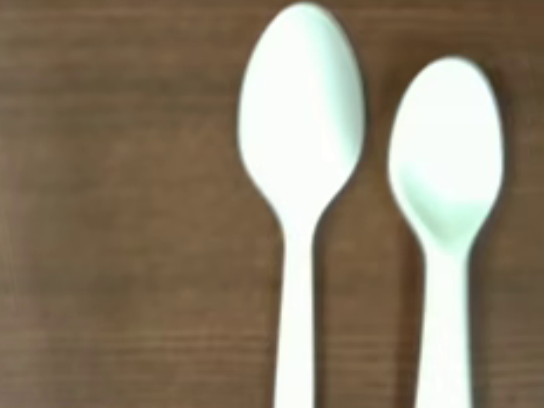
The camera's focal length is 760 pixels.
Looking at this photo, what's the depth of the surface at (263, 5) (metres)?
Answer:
approx. 0.229m
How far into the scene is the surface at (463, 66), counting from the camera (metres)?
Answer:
approx. 0.216m
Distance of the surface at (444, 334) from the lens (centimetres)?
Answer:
approx. 23.0cm
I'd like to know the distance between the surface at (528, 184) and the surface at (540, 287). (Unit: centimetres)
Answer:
approx. 3.2cm
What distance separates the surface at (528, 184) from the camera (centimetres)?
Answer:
approx. 23.0cm
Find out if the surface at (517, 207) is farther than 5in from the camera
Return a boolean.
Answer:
true
